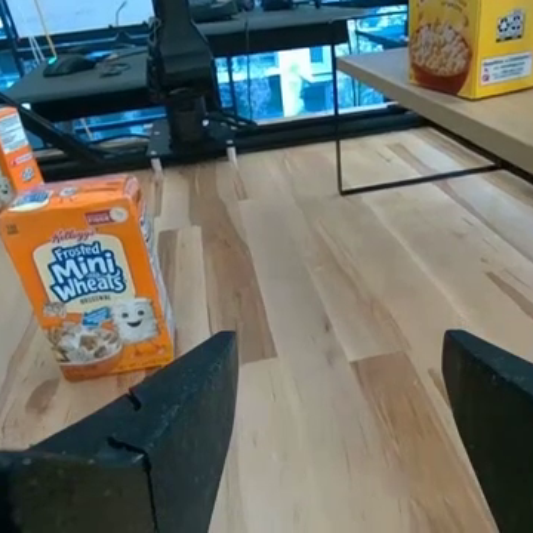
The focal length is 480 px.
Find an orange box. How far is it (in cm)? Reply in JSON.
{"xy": [92, 274], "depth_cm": 28.4}
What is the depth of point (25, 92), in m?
0.988
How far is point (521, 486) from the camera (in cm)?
7.4
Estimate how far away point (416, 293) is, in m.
0.374
